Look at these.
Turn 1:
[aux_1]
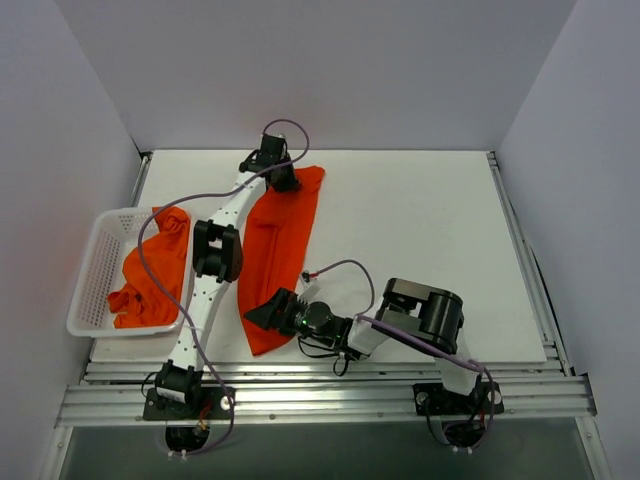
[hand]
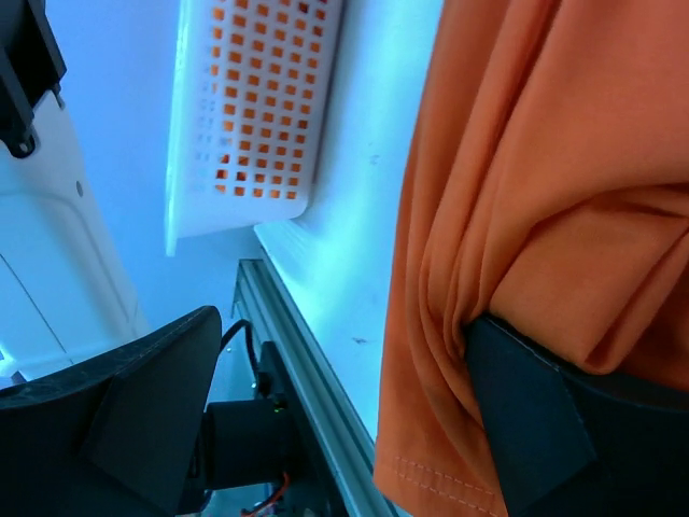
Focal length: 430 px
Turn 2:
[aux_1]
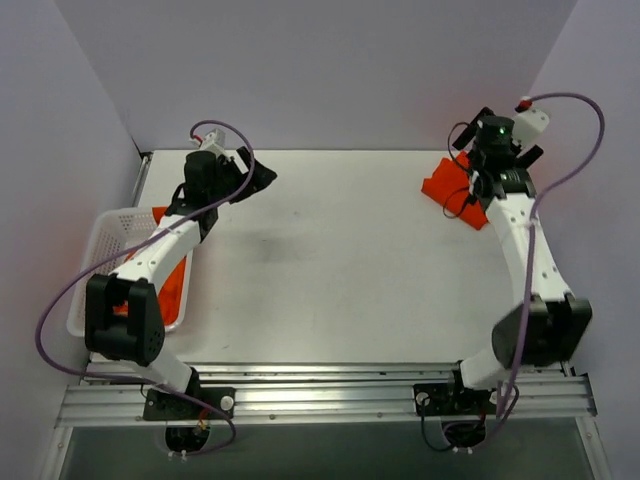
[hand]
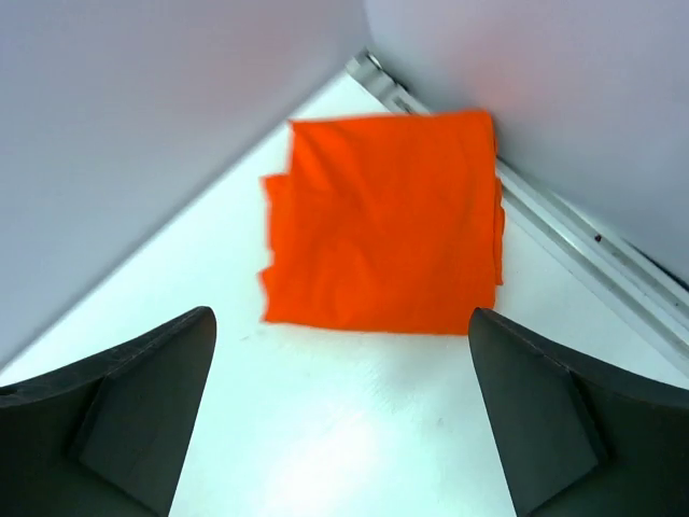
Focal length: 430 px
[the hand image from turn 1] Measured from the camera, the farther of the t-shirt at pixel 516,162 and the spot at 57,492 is the t-shirt at pixel 516,162.
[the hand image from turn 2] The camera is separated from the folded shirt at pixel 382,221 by 411 millimetres.
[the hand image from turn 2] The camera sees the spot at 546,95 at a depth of 326 millimetres.
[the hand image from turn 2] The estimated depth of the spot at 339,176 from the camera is 433 millimetres.
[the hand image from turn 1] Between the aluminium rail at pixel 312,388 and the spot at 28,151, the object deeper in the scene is the aluminium rail at pixel 312,388.
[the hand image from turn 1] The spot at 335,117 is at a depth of 274 millimetres.
